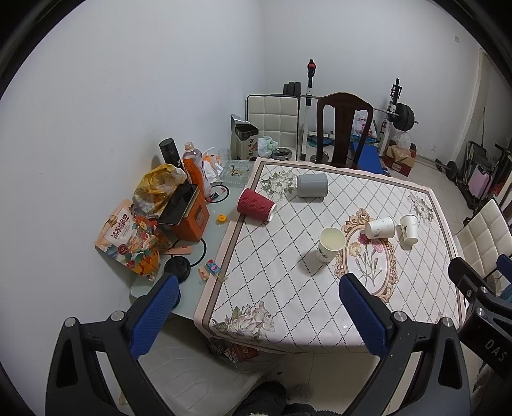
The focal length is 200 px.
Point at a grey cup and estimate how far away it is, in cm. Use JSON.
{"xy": [312, 185], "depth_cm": 65.7}
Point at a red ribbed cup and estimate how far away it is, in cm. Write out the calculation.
Location: (256, 205)
Edge pixels: (239, 198), (273, 214)
Size in pixels = sqrt((273 - 239)^2 + (214 - 198)^2) = 38 px
Real size ≈ 11.8 cm
Distance from the camera = focal length * real size / size in pixels = 200 * 11.8 / 38 = 62.1 cm
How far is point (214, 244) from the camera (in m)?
0.610
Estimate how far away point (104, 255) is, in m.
0.421
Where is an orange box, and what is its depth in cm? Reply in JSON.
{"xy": [189, 218], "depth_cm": 53.7}
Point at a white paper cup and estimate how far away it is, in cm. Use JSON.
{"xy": [380, 227], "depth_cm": 53.5}
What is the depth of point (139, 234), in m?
0.487
